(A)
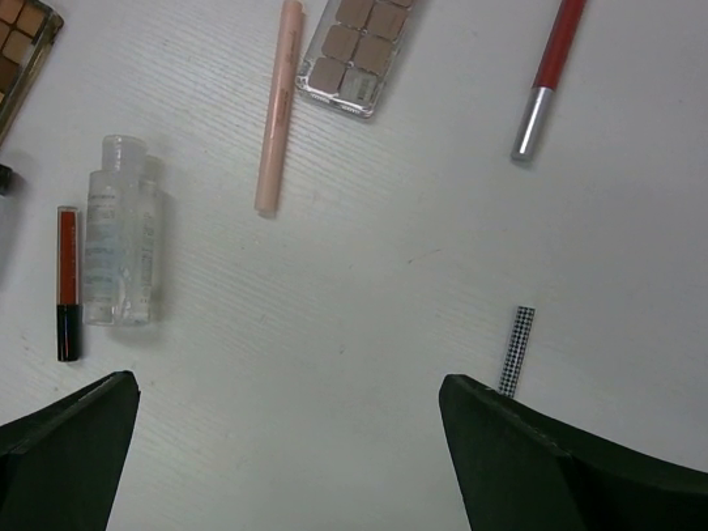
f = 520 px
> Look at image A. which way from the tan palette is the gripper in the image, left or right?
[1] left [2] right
2
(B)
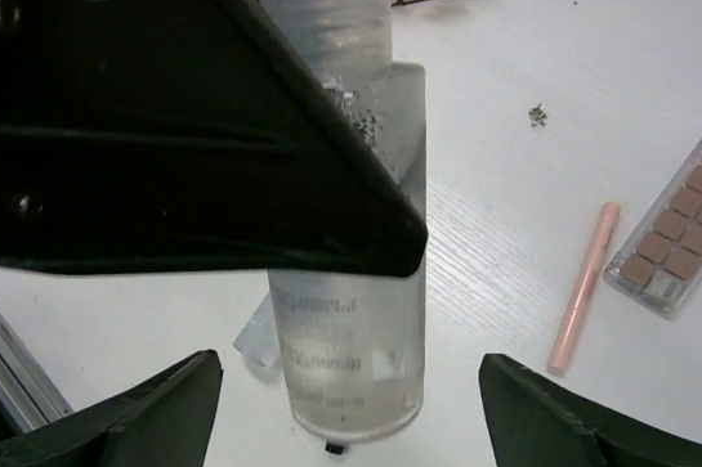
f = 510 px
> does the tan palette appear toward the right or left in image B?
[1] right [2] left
1
